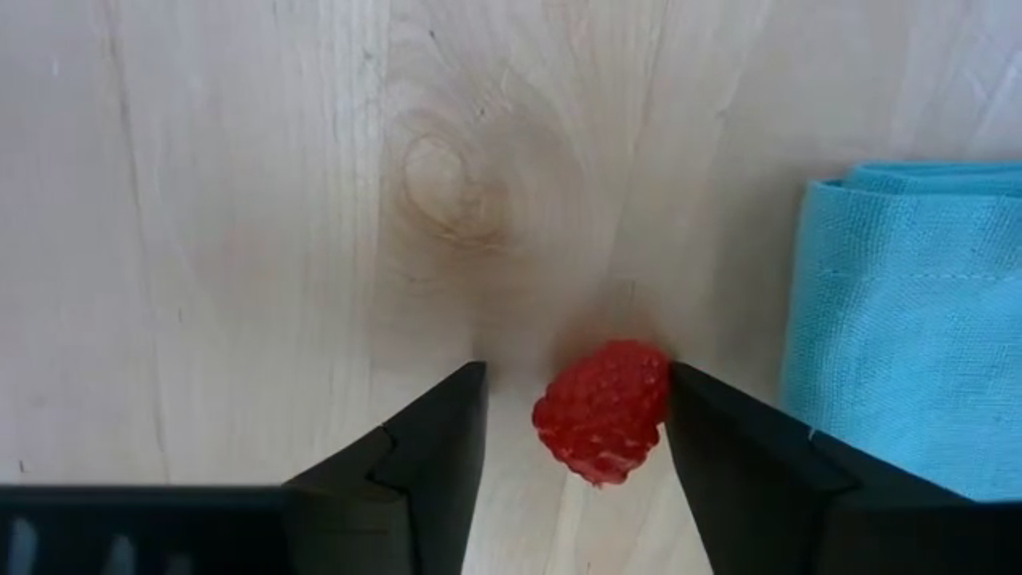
Does a 0.036 m opening suffice to grasp the red raspberry at 602,409 across its width?
Options: Yes | No
Yes
Give me the range from the camera to the red raspberry at 602,409.
Options: 0.098 m | 0.186 m
0.098 m
Can you estimate how far the red raspberry at 602,409 is from the teal cloth at 903,326?
Options: 0.099 m | 0.055 m | 0.031 m
0.055 m
